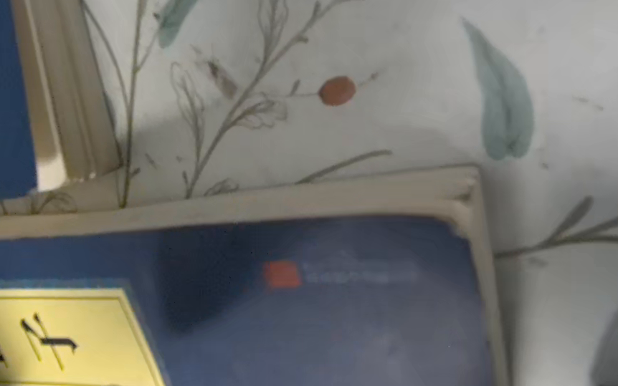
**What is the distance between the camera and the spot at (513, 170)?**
About 9.2 cm

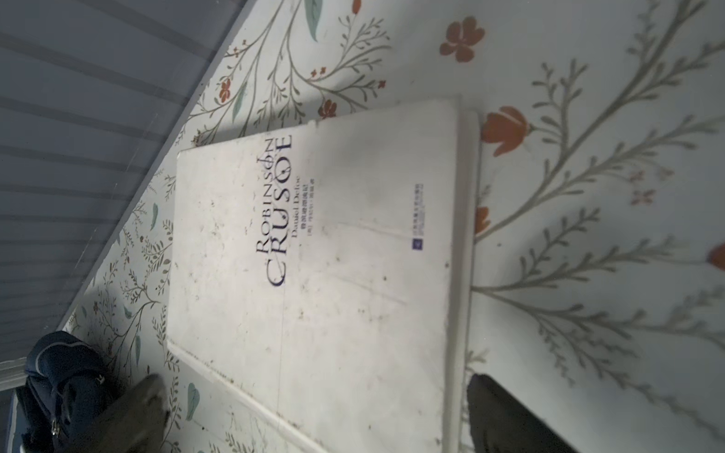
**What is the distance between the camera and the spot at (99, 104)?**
About 25.2 cm

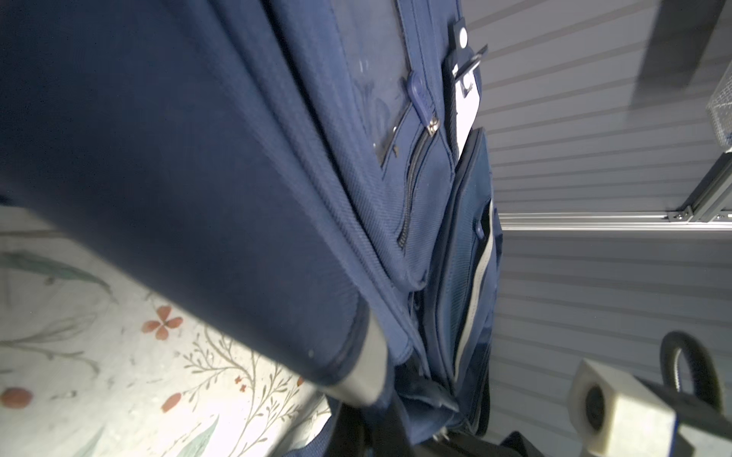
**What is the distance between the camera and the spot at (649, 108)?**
About 44.7 cm

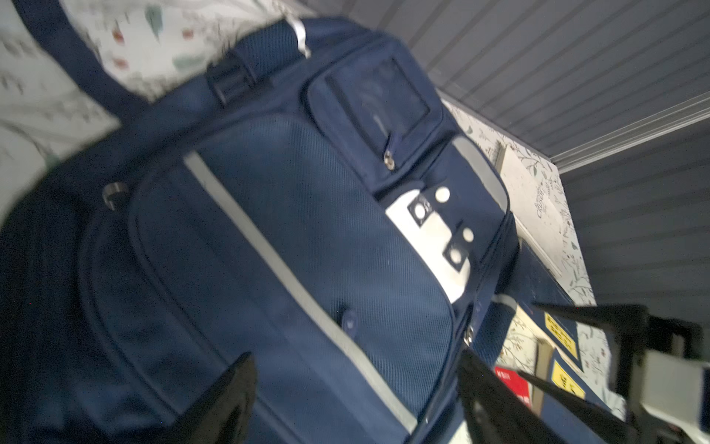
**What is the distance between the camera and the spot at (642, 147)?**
About 58.7 cm

